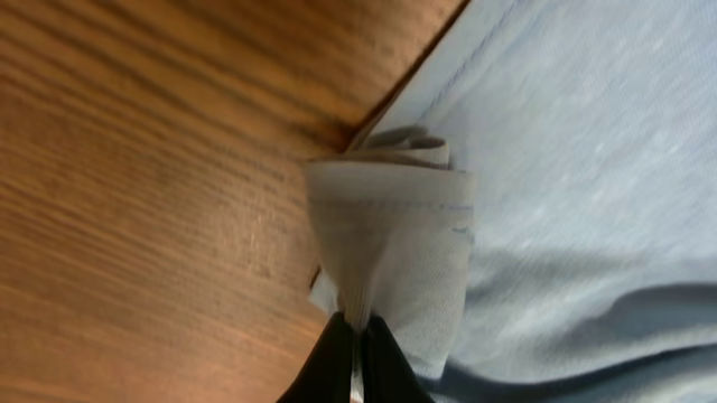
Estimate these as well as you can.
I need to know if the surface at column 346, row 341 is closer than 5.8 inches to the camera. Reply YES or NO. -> YES.
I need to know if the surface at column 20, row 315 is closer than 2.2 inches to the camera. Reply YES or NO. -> NO.
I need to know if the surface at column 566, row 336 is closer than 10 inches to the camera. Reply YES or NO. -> YES.
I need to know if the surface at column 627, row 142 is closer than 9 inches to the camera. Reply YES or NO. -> YES.
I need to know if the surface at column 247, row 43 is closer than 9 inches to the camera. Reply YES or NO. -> YES.
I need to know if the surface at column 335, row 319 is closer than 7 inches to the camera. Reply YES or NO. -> YES.
